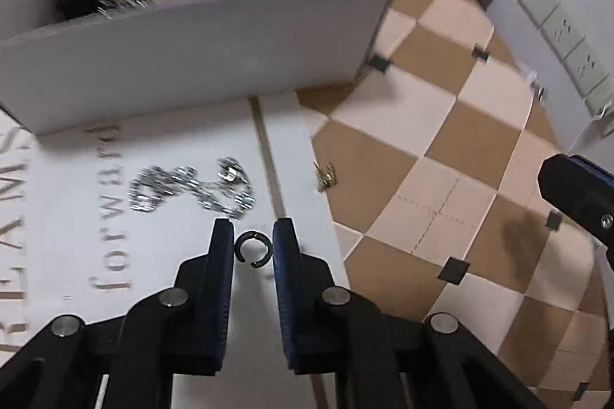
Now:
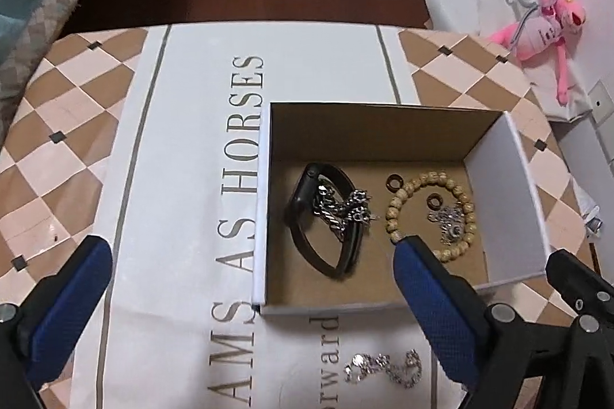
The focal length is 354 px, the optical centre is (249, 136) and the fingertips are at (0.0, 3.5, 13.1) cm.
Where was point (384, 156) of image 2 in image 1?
out of view
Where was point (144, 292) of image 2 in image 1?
out of view
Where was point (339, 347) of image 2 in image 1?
[121, 161]
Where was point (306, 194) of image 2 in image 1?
out of view
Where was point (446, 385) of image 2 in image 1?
[305, 208]
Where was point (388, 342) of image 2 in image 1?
[192, 149]
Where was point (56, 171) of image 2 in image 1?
out of view
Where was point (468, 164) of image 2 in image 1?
out of view
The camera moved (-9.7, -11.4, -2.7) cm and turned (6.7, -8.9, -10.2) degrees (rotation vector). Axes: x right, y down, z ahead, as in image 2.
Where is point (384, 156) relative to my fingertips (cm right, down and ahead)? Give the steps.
Match in image 1: out of view, so can't triangulate
Estimated depth ≈ 25.9 cm
Right of the camera ≈ 10.4 cm
Down from the camera ≈ 1.6 cm
Offset = (right, down, depth) − fingertips = (10.4, 1.6, 25.9) − (0.0, 3.5, 13.1) = (10.4, -1.9, 12.8) cm
Between the fingers? no
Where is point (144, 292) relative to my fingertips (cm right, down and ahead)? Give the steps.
Match in image 1: out of view, so can't triangulate
Estimated depth ≈ 21.8 cm
Right of the camera ≈ -7.2 cm
Down from the camera ≈ 10.7 cm
Offset = (right, down, depth) − fingertips = (-7.2, 10.7, 21.8) − (0.0, 3.5, 13.1) = (-7.2, 7.2, 8.7) cm
Between the fingers? no
